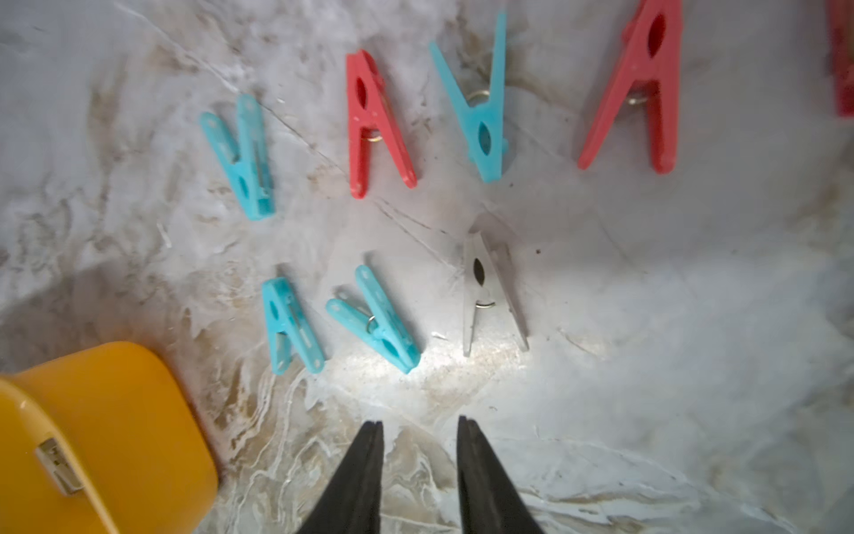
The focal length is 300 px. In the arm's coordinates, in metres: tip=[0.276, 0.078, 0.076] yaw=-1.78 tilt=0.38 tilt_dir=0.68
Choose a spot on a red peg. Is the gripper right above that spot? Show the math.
Red peg: pixel (647, 67)
Where the gripper would land: (459, 341)
Error right in the image ≈ 0.062 m
Error up in the image ≈ 0.108 m
Image right, in the arm's axes = (cos(yaw), sin(yaw)) = (cos(-1.78), sin(-1.78)) = (-0.208, -0.978)
Image up, in the arm's axes = (-sin(yaw), cos(yaw)) = (0.978, -0.208)
Move = error right · image right + error up · image up = 0.062 · (-0.208, -0.978) + 0.108 · (0.978, -0.208) = (0.093, -0.083) m
Goal = tip + move = (0.276, 0.078) + (0.093, -0.083) = (0.369, -0.005) m
Distance to move = √(0.093² + (-0.083)²) = 0.125 m
Lined up (within 0.02 m)? 0.125 ≥ 0.02, so no
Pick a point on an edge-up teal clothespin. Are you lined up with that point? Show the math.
Edge-up teal clothespin: pixel (241, 160)
Where the gripper would land: (459, 341)
Error right in the image ≈ -0.110 m
Error up in the image ≈ 0.084 m
Image right, in the arm's axes = (cos(yaw), sin(yaw)) = (cos(-1.78), sin(-1.78)) = (-0.208, -0.978)
Image up, in the arm's axes = (-sin(yaw), cos(yaw)) = (0.978, -0.208)
Move = error right · image right + error up · image up = -0.110 · (-0.208, -0.978) + 0.084 · (0.978, -0.208) = (0.105, 0.090) m
Goal = tip + move = (0.276, 0.078) + (0.105, 0.090) = (0.381, 0.168) m
Distance to move = √(0.105² + 0.090²) = 0.138 m
Lined up (within 0.02 m)? 0.138 ≥ 0.02, so no
